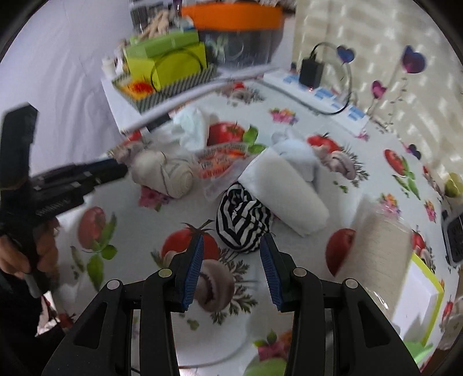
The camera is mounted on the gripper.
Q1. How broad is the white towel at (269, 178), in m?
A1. 0.05 metres

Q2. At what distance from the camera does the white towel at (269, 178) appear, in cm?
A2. 17 centimetres

